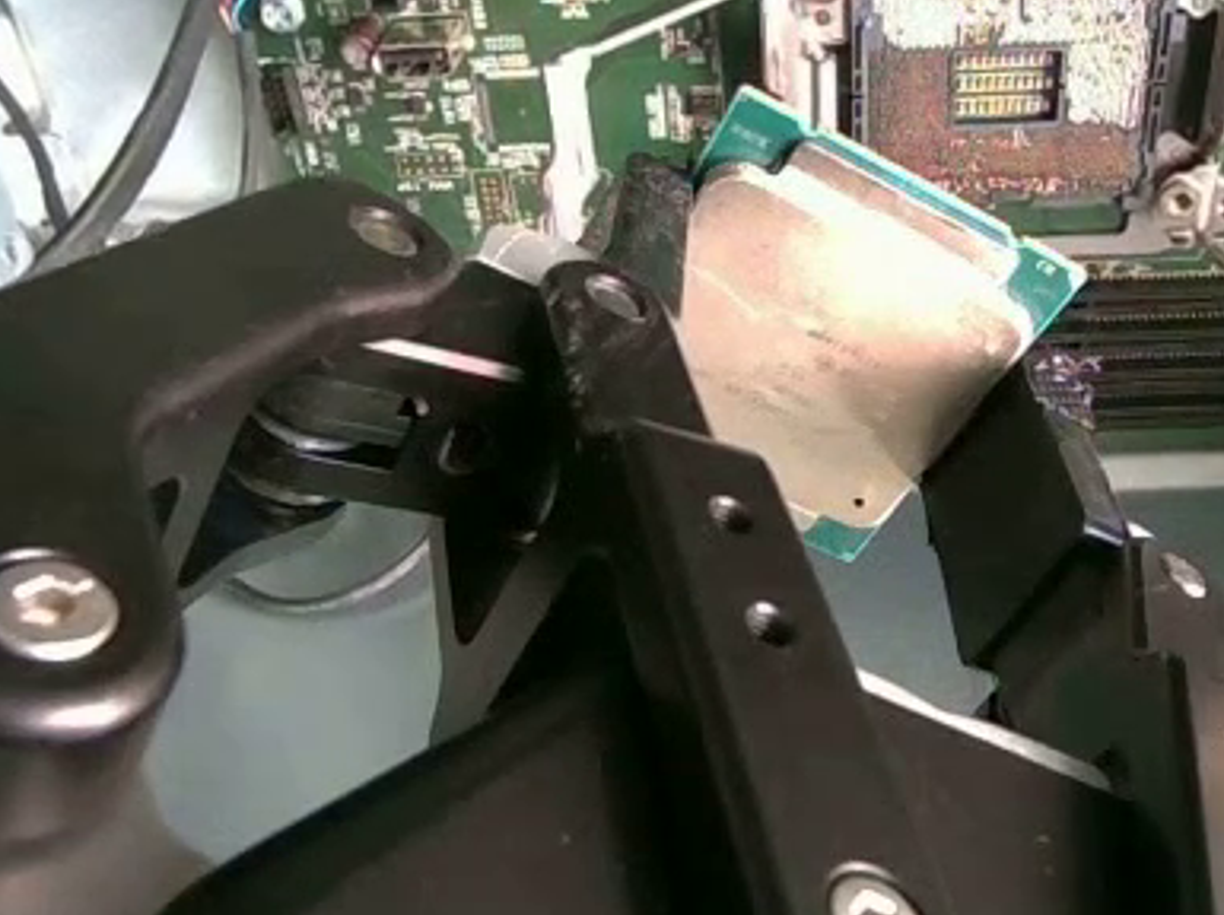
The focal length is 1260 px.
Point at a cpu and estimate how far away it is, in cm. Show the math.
Position in the image: (850, 332)
Endpoints: (693, 191), (963, 418)
Apparent size = sqrt((963 - 693)**2 + (418 - 191)**2) = 353 px
Real size ~ 4.2 cm
Distance from the camera = focal length * real size / apparent size = 1260 * 4.2 / 353 = 15.0 cm
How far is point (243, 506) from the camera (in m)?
0.108
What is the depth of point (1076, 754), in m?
0.102
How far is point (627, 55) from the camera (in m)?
0.237
